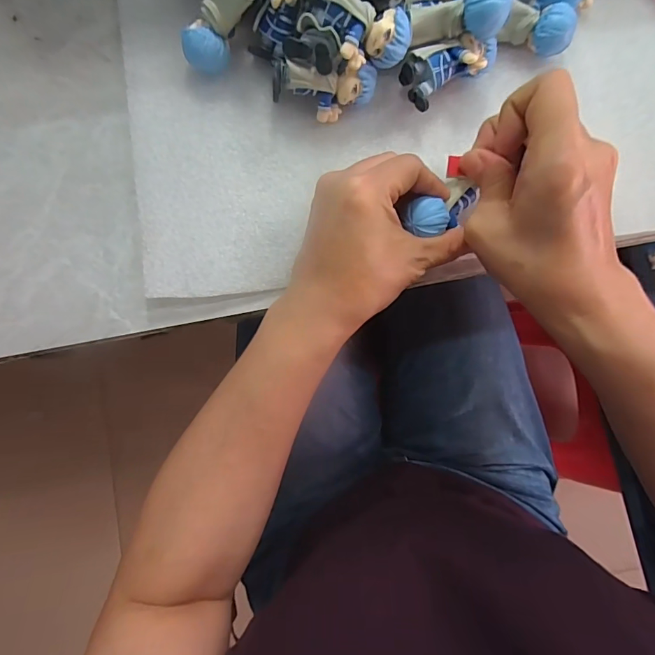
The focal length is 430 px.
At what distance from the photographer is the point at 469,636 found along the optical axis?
199 mm

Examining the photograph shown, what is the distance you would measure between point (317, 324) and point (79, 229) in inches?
6.42

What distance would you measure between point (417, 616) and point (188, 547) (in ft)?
0.39

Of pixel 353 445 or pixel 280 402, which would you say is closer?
pixel 280 402

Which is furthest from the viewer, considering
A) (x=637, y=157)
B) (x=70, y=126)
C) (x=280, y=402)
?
(x=637, y=157)

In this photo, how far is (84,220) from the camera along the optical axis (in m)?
0.26

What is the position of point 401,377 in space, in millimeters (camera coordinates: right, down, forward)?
(80, 54, 472)

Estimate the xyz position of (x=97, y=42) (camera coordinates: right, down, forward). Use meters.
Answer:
(-0.150, -0.185, 0.264)

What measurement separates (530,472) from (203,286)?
372 mm

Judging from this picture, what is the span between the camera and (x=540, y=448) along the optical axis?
45.0 cm

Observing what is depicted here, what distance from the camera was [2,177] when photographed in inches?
9.99

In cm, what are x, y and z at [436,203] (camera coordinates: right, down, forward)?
(6.0, -6.9, 23.8)

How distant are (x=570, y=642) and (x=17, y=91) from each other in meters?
0.42

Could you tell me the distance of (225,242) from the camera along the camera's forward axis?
0.840 ft

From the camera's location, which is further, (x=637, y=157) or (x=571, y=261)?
(x=637, y=157)

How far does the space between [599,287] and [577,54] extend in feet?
0.62

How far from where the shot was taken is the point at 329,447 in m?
0.42

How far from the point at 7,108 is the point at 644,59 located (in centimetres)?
41.9

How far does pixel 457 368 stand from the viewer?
0.43 metres

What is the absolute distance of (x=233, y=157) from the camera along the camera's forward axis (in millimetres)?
262

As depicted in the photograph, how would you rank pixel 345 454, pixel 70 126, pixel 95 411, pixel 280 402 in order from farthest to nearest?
pixel 95 411 > pixel 345 454 > pixel 70 126 > pixel 280 402

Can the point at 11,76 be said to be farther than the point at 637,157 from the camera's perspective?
No

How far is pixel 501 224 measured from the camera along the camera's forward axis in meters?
0.22
